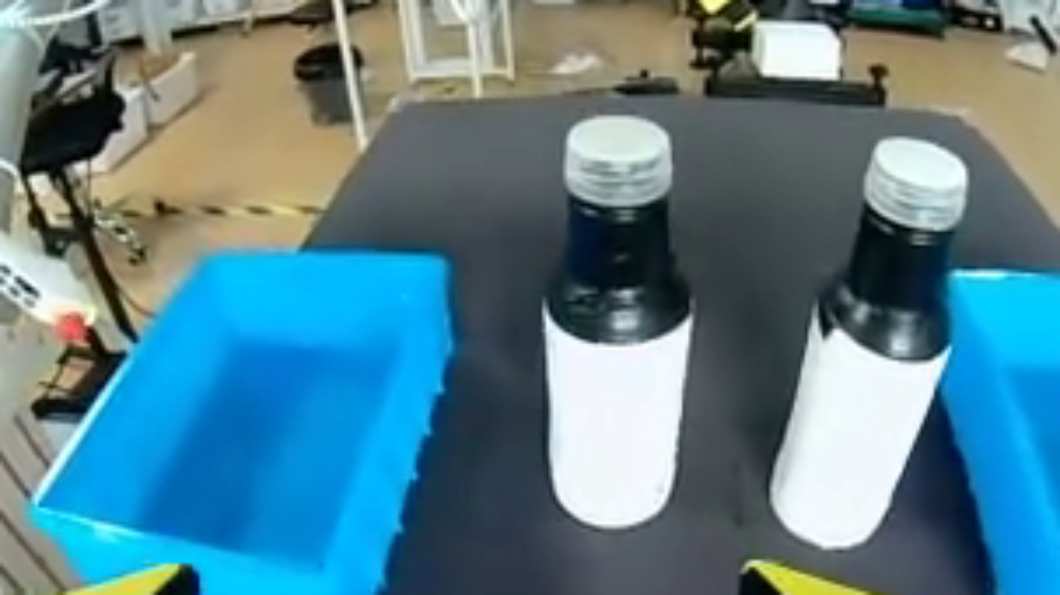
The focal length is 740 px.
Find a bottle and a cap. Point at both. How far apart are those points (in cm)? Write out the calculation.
Bottle: pixel (872, 365), depth ~ 26.8 cm
Cap: pixel (617, 155), depth ~ 25.8 cm
Difference in the image plane ~ 13.1 cm
Depth difference = 26.8 - 25.8 = 1.0 cm
Straight-line distance = sqrt(difference in the image plane**2 + depth difference**2) = sqrt(13.1**2 + 1.0**2) = 13.1 cm
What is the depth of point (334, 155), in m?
2.52
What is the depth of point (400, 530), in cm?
37.2
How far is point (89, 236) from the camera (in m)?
1.40
